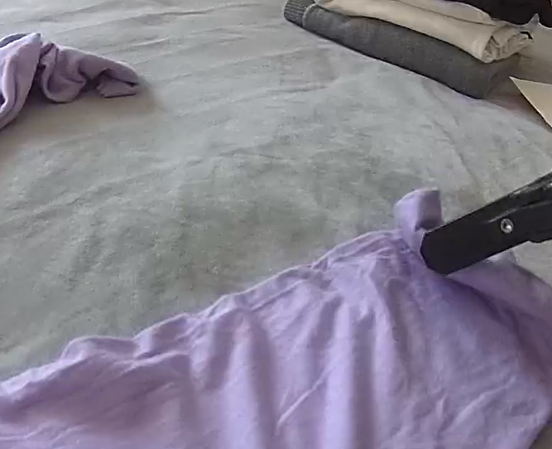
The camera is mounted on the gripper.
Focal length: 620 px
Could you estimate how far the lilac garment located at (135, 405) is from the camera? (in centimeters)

19

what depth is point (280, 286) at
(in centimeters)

25

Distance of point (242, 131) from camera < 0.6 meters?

yes

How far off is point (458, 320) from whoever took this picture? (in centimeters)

25

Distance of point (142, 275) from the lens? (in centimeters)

25

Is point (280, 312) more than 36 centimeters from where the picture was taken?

no

